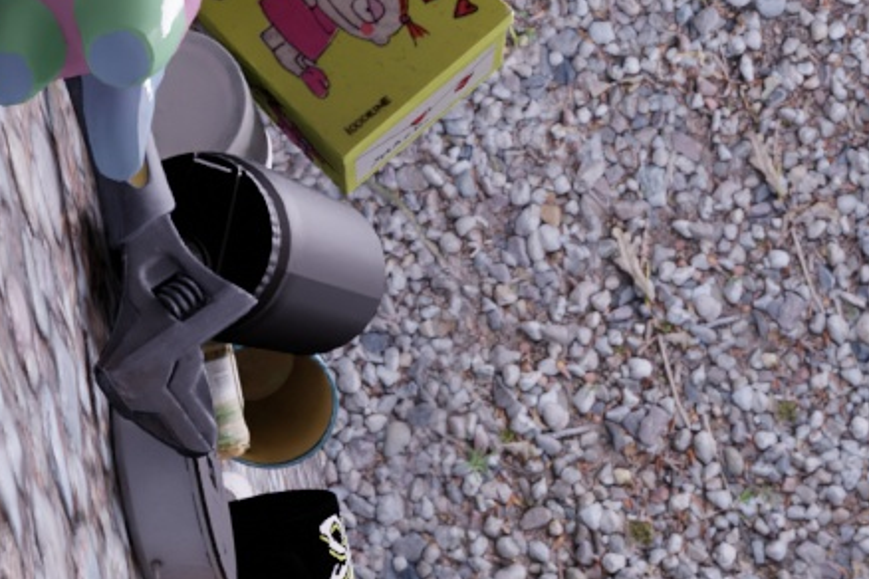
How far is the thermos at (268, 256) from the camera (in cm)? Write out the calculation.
Edge pixels: (179, 235), (379, 237)
Actual span across the view ≈ 9.6 cm
Span in the image = sqrt((379 - 179)^2 + (237 - 235)^2) = 200 px
Focal length ≈ 1820 px
Depth = focal length * actual span / span in the image = 1820 * 9.6 / 200 = 87.4 cm
